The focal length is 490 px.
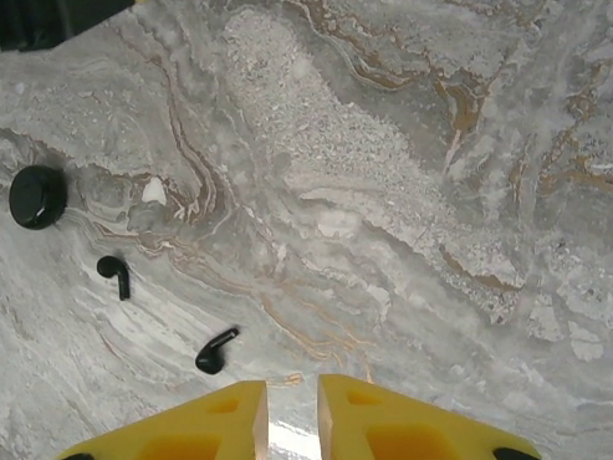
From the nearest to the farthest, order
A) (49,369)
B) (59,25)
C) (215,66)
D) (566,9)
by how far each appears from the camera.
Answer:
(59,25) → (566,9) → (215,66) → (49,369)

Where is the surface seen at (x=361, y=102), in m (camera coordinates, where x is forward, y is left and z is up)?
(0.260, -0.029, 0.069)

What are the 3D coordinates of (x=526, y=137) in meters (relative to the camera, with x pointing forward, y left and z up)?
(0.225, -0.101, 0.043)

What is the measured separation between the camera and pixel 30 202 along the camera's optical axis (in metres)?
0.346

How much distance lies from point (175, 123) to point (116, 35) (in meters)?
0.094

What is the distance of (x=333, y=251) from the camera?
26.4 cm

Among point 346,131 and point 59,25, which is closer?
point 59,25

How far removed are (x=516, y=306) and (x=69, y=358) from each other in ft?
0.992

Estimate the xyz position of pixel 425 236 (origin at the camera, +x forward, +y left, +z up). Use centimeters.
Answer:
(24.3, -5.9, -0.3)

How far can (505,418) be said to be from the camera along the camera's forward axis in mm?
224

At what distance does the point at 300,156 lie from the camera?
0.275 m

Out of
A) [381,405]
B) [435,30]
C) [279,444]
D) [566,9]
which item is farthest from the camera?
[279,444]

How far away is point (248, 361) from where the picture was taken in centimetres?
28.4

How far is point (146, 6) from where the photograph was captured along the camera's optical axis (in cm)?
33.2

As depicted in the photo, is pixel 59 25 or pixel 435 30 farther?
pixel 435 30

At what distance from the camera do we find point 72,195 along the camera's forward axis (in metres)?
0.356

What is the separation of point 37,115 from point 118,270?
0.159 meters

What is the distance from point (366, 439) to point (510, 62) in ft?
0.696

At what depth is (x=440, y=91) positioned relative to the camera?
242 millimetres

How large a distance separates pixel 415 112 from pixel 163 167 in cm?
16.8

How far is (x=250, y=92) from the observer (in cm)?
29.1

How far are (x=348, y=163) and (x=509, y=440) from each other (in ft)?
0.673

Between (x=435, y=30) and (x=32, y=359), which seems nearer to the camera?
(x=435, y=30)
